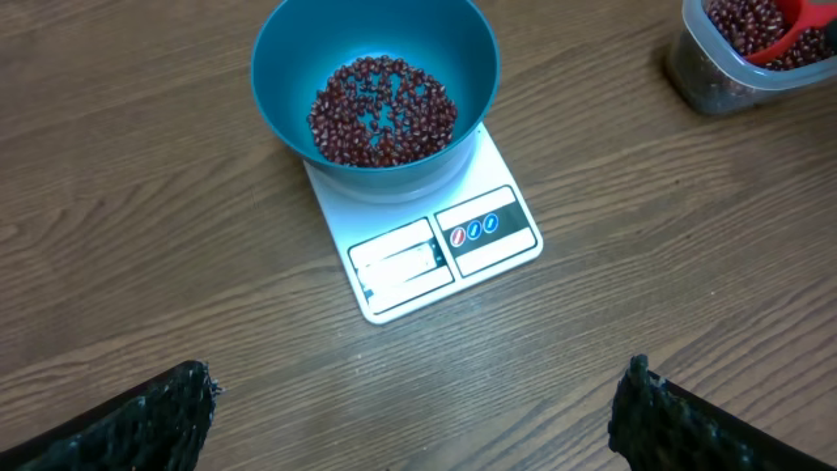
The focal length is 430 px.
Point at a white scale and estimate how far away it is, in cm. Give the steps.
Pixel: (428, 240)
Edges: (336, 247), (512, 177)
Apparent size = √((512 − 336)² + (247 − 177)²) = 189 px
Real size ≈ 15.2 cm
Distance = focal length × real size / apparent size = 430 × 15.2 / 189 = 34.6 cm
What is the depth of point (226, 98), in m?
0.39
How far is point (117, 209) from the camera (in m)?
0.35
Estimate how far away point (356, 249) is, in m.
0.33
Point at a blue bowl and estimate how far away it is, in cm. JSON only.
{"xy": [321, 33], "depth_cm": 33.0}
